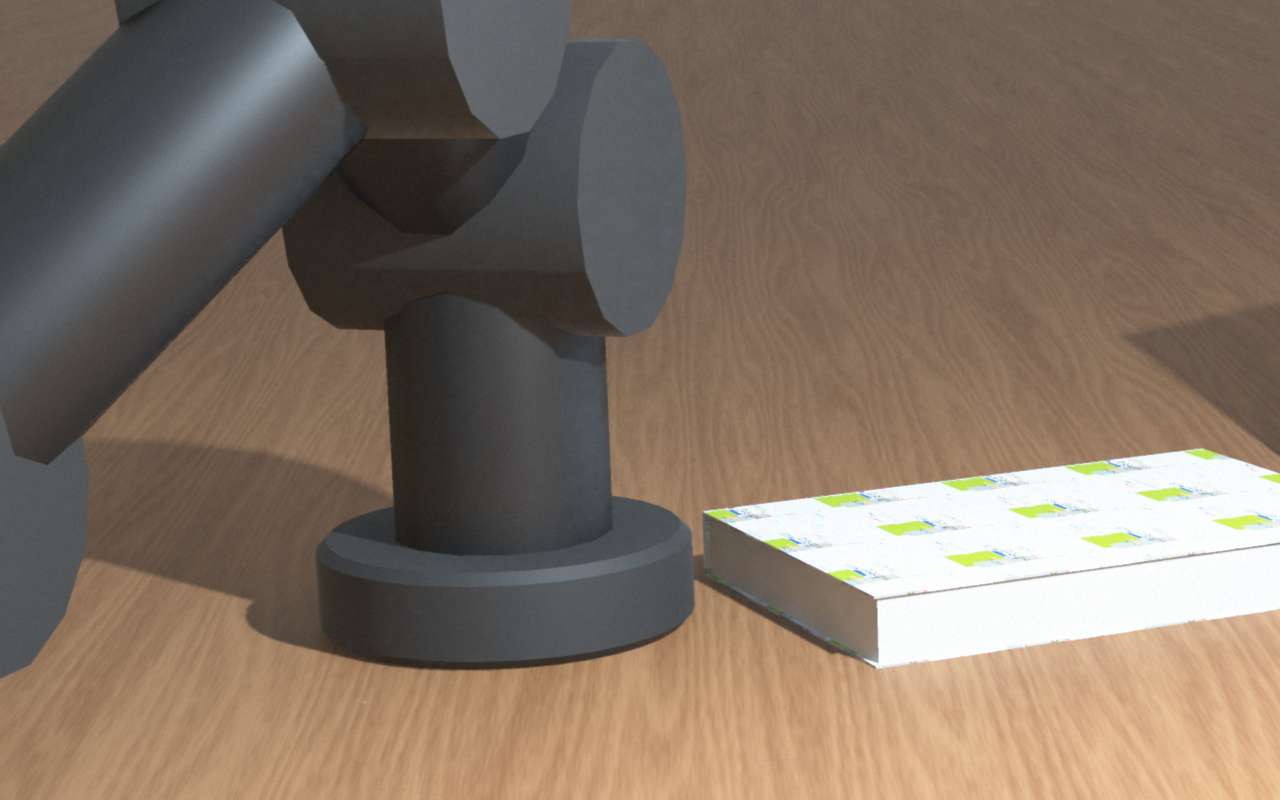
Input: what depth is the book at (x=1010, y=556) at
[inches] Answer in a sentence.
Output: The depth of the book at (x=1010, y=556) is 44.7 in.
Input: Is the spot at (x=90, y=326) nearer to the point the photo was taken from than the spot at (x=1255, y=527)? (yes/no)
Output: Yes
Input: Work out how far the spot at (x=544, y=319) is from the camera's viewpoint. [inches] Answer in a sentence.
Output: Along the camera's viewing axis, the spot at (x=544, y=319) is 43.8 in out.
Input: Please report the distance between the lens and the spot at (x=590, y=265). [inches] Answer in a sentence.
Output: From the viewpoint of this photo, the spot at (x=590, y=265) is 42.8 in away.
